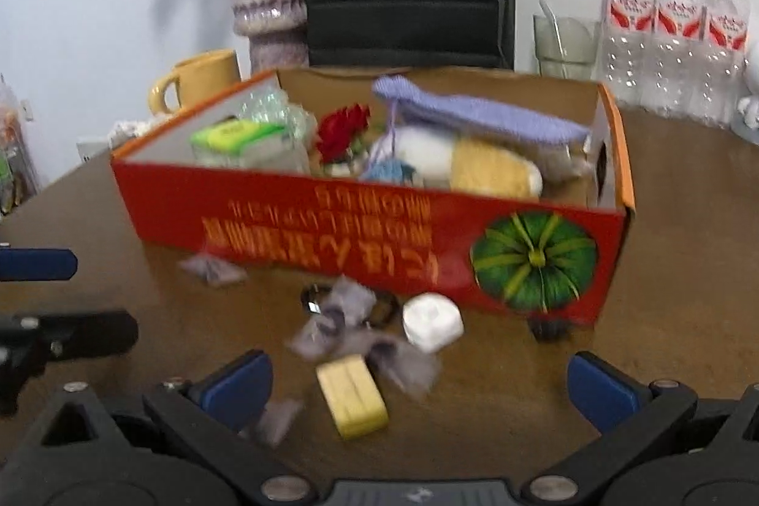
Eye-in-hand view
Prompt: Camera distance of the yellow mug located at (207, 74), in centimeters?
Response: 52 cm, roughly.

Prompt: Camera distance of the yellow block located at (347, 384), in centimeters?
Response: 19 cm, roughly.

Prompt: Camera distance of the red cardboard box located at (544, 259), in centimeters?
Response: 20 cm, roughly.

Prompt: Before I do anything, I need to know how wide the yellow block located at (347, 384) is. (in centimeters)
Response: I'd say 2 cm.

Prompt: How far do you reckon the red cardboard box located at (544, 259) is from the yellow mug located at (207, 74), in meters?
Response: About 0.52 m, straight-line.

